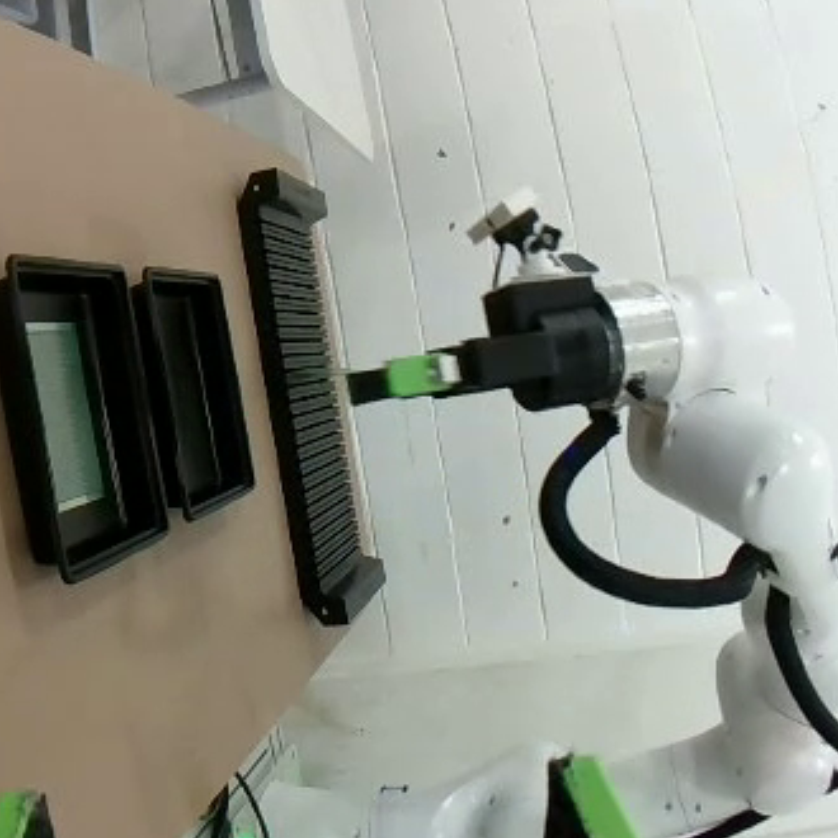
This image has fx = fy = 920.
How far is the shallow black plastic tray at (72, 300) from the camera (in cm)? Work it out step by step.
Actual size ≈ 19.1 cm
Edges: (50, 261), (105, 568)
Size in the image = sqrt((105 - 50)^2 + (568 - 261)^2) = 312 px
Distance = focal length * actual size / size in the image = 920 * 19.1 / 312 = 56.3 cm
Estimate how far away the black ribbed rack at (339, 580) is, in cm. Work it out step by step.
Actual size ≈ 47.4 cm
Edges: (275, 171), (347, 623)
Size in the image = sqrt((347 - 275)^2 + (623 - 171)^2) = 458 px
Distance = focal length * actual size / size in the image = 920 * 47.4 / 458 = 95.2 cm
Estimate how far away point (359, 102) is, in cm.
152.1
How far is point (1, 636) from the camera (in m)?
0.485
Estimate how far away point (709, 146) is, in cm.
184.9
